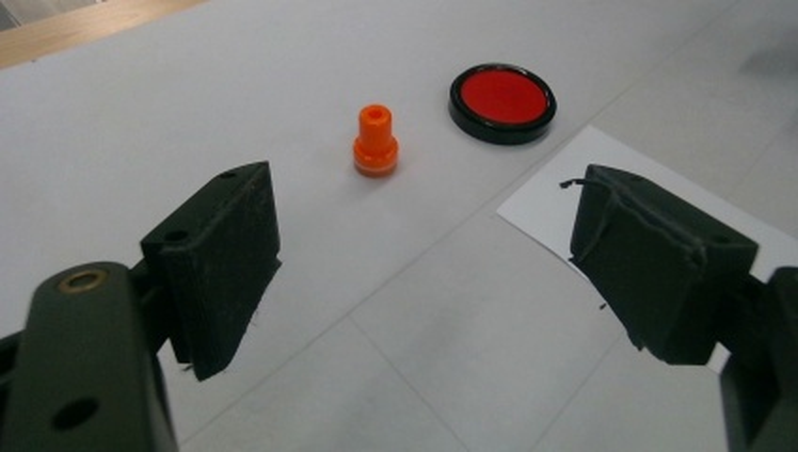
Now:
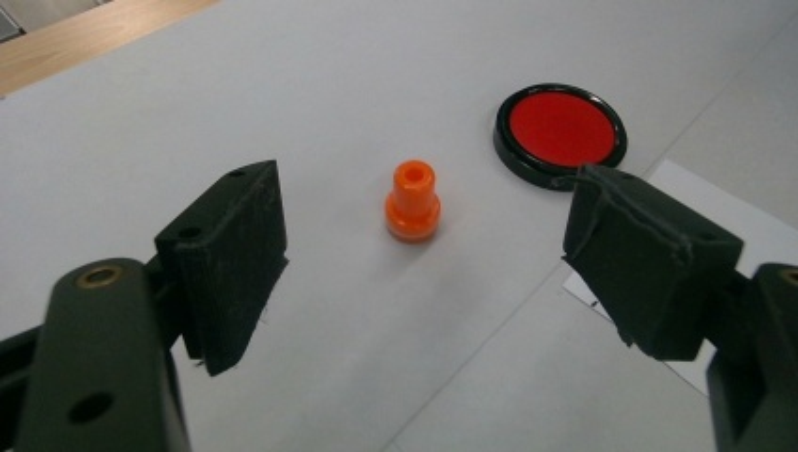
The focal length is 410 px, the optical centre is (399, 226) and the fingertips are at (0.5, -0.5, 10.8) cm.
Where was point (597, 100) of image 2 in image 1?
[534, 77]
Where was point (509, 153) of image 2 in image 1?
[460, 115]
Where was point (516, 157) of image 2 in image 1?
[466, 118]
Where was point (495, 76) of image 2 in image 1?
[454, 59]
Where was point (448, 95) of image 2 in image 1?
[413, 72]
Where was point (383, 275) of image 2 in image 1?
[349, 200]
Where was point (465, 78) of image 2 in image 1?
[428, 59]
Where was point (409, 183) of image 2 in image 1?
[370, 119]
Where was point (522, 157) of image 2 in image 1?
[470, 118]
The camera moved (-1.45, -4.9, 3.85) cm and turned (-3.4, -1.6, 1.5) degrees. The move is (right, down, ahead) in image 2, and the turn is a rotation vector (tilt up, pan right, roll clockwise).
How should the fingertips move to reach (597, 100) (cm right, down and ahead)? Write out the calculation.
In image 1: (534, 77)
Lens distortion: small
With the camera's turn undone = (534, 77) rotated by (3.4, 1.6, -1.5) degrees = (546, 43)
Disparity in y = 43 - 100 = -57 px
Pixels from centre = 43 - 226 = -183 px
Depth = (focal length * move down - pixels from centre * move ahead) / disparity = (410 * (-4.9) - (-183) * 3.85) / (-57) = (-2009 - (-704.55)) / (-57) = -1304.45 / (-57) = 22.9 cm
Right of the camera = (x - centre x) * depth / focal length = (597 - 399) * 22.9 / 410 = 11.1 cm
Down from the camera = (y - centre y) * depth / focal length = (100 - 226) * 22.9 / 410 = -7.0 cm
Offset = (right, down, depth) - fingertips = (11.1, -7.0, 22.9) - (0.5, -0.5, 10.8) = (10.6, -6.5, 12.1) cm
Is that point where the fingertips would close? no
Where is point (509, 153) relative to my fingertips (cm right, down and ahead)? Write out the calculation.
In image 1: (460, 115)
Lens distortion: small
With the camera's turn undone = (460, 115) rotated by (3.4, 1.6, -1.5) degrees = (470, 86)
Disparity in y = 86 - 153 = -67 px
Pixels from centre = 86 - 226 = -140 px
Depth = (focal length * move down - pixels from centre * move ahead) / disparity = (410 * (-4.9) - (-140) * 3.85) / (-67) = (-2009 - (-539)) / (-67) = -1470 / (-67) = 21.9 cm
Right of the camera = (x - centre x) * depth / focal length = (509 - 399) * 21.9 / 410 = 5.9 cm
Down from the camera = (y - centre y) * depth / focal length = (153 - 226) * 21.9 / 410 = -3.9 cm
Offset = (right, down, depth) - fingertips = (5.9, -3.9, 21.9) - (0.5, -0.5, 10.8) = (5.4, -3.4, 11.1) cm
Is that point where the fingertips would close? no
